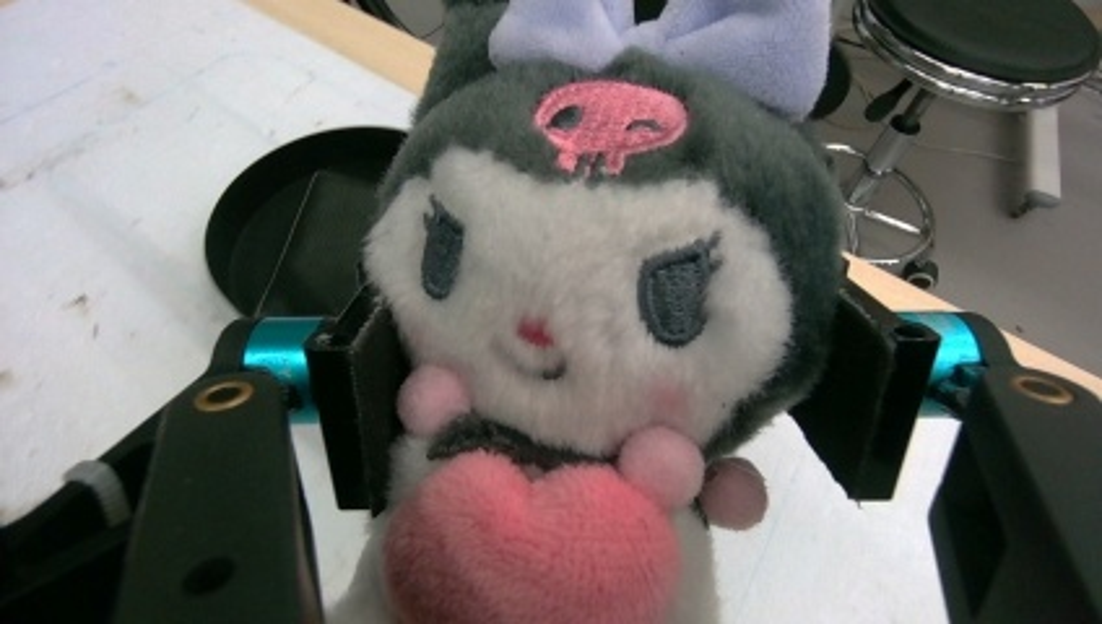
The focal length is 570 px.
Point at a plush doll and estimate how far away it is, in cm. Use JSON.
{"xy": [601, 261], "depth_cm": 7.2}
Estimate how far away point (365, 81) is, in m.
0.425
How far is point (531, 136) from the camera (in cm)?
7.6
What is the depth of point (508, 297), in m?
0.075
